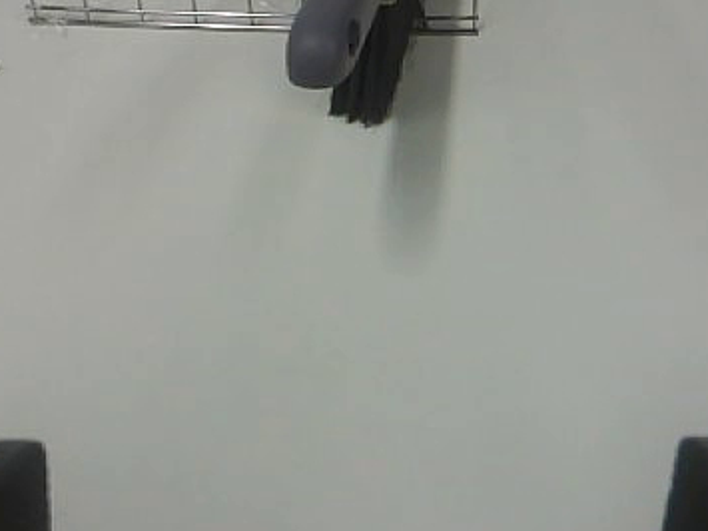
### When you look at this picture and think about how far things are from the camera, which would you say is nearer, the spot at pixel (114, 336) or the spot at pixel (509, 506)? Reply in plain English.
The spot at pixel (509, 506) is the nearer one.

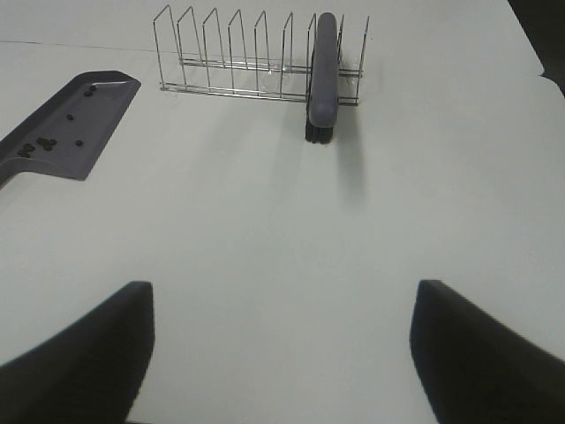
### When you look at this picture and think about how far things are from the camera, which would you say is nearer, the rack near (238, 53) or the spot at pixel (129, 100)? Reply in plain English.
The spot at pixel (129, 100) is the nearer one.

